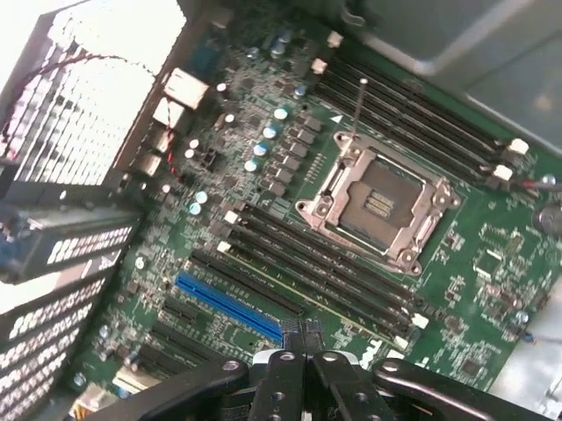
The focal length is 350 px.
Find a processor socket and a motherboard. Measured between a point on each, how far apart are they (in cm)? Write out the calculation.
Processor socket: at (379, 205), depth ~ 24.6 cm
Motherboard: at (328, 190), depth ~ 24.4 cm
Gap in the image plane ~ 3.8 cm
Depth gap = 24.6 - 24.4 = 0.2 cm
Straight-line distance = sqrt(gap in the image plane**2 + depth gap**2) = sqrt(3.8**2 + 0.2**2) = 3.8 cm
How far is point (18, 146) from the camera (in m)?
0.13
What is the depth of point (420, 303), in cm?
23.7
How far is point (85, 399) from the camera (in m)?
0.24
